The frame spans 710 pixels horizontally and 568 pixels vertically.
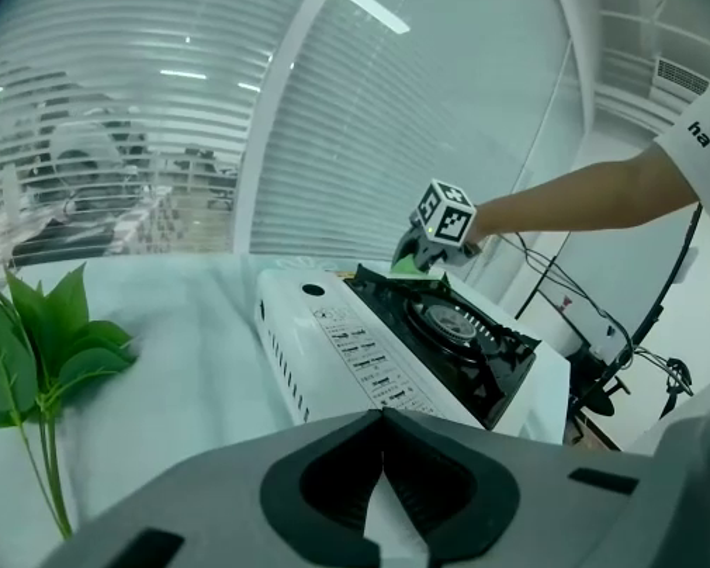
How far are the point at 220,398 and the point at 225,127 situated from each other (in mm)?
413

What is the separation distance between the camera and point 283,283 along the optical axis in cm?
20.8

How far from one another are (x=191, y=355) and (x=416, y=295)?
10.14 inches

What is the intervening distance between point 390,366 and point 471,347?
0.316 feet

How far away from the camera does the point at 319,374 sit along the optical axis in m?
0.128

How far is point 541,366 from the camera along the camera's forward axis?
0.361 metres

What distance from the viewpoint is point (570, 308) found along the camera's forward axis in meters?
0.951

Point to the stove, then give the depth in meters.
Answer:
[381,355], 0.154 meters

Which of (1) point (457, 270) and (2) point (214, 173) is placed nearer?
(2) point (214, 173)

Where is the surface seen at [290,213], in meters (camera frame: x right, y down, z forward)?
(-0.145, -0.160, 0.463)

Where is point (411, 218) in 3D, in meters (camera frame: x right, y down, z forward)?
(0.098, -0.118, 0.364)

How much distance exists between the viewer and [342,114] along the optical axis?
39.2 centimetres

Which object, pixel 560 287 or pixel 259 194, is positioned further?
pixel 560 287

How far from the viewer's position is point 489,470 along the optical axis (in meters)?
0.040

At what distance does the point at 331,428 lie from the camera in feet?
0.257

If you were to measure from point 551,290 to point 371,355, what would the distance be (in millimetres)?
1814

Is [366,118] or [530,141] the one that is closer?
[366,118]

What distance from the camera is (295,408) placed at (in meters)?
0.138
